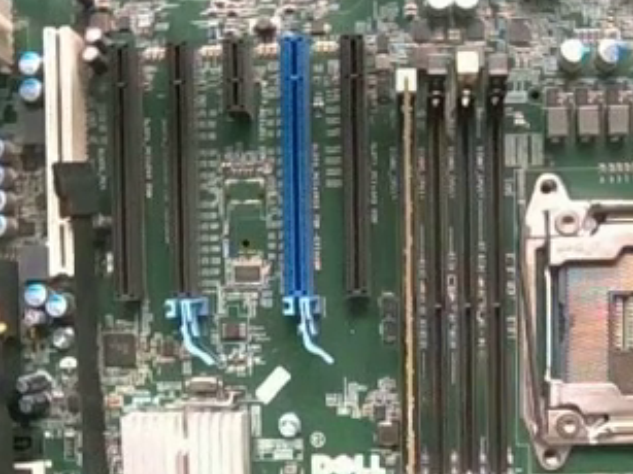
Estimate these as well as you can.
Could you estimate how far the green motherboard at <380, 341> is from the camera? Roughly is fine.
286 mm.
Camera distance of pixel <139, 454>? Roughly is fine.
283 mm.
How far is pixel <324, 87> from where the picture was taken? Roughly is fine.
296 mm.
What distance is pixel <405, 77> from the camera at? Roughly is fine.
270 mm.
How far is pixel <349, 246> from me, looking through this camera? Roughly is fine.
282 mm.
